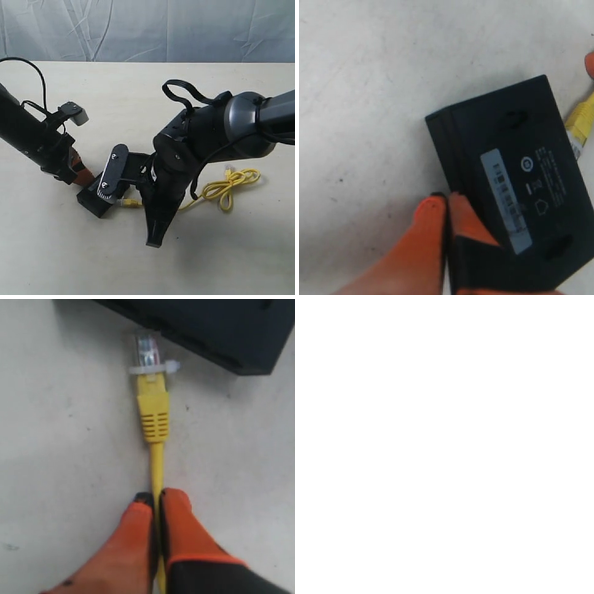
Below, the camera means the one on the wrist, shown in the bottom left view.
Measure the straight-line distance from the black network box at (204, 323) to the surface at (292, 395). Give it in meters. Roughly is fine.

roughly 0.06 meters

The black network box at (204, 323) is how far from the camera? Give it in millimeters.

95 millimeters.

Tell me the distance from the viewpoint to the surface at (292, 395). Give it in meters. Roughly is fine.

Approximately 0.13 meters.

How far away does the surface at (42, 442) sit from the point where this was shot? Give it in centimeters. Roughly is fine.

I'd say 12 centimeters.

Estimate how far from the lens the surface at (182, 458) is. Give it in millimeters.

Roughly 132 millimeters from the viewpoint.

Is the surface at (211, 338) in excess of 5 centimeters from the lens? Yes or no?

yes

